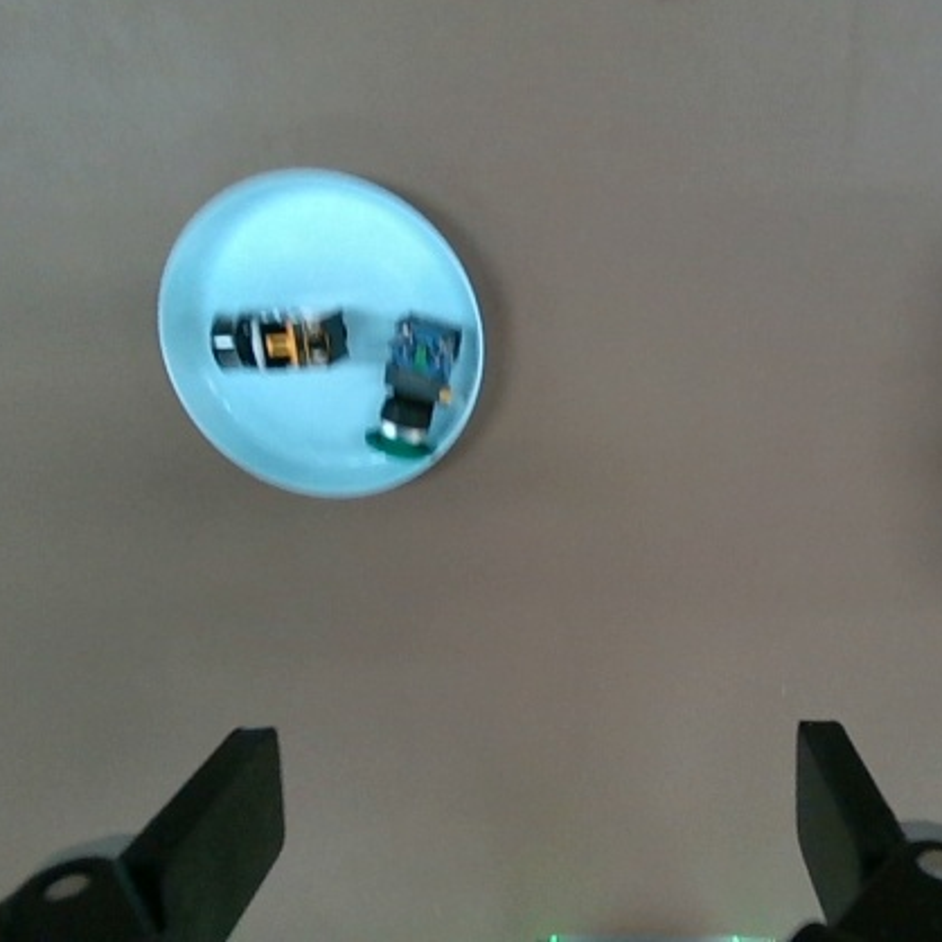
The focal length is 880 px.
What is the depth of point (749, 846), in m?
0.599
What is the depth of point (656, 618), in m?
0.552
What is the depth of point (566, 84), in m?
0.462
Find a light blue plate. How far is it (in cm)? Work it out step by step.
Pixel: (300, 237)
Endpoints: (200, 212), (442, 454)
Span in the image = sqrt((442 - 200)**2 + (454 - 212)**2) = 342 px
Actual span ~ 18.7 cm
Distance from the camera = focal length * actual span / span in the image = 880 * 18.7 / 342 = 48.1 cm
